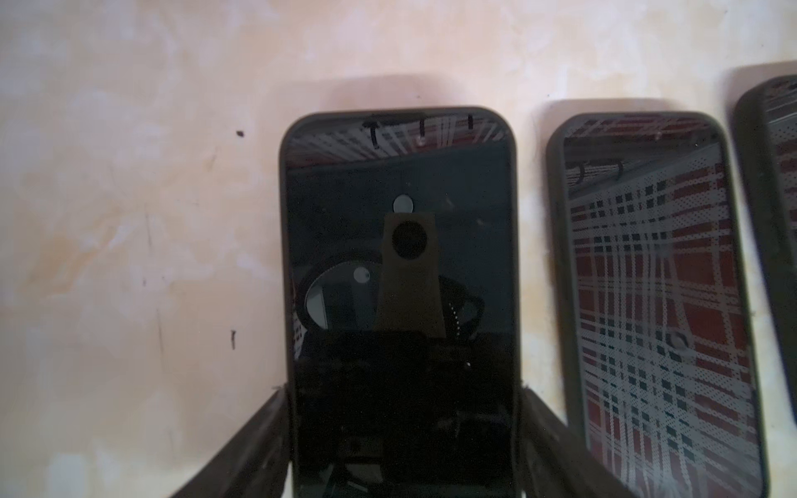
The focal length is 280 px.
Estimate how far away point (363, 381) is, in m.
0.090
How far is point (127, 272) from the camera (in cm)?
10.2
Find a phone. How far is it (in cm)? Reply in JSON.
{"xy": [399, 191], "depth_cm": 8.8}
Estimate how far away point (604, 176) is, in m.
0.110
